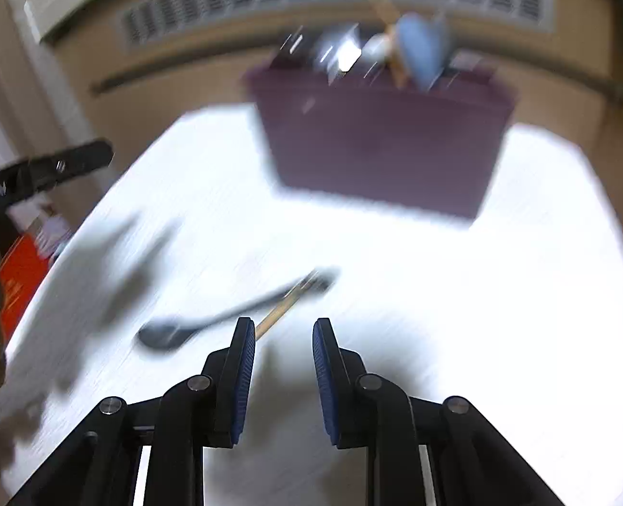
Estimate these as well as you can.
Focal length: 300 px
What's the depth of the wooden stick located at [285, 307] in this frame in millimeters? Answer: 179 millimetres
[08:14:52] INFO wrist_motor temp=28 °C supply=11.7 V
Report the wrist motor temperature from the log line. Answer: The wrist motor temperature is 28 °C.
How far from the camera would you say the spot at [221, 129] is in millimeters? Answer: 344 millimetres
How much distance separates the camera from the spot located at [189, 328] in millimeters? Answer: 175 millimetres
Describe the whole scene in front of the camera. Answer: Two black gripper fingers reach over a white tabletop where a dark, spoon-like utensil lies across a thin wooden stick. Behind them stands a purple bin filled with assorted utensils, and another black mechanical part pokes in from the left.
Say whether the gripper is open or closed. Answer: It is open.
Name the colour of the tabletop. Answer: The tabletop is white.
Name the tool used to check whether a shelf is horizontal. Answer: A spirit level.
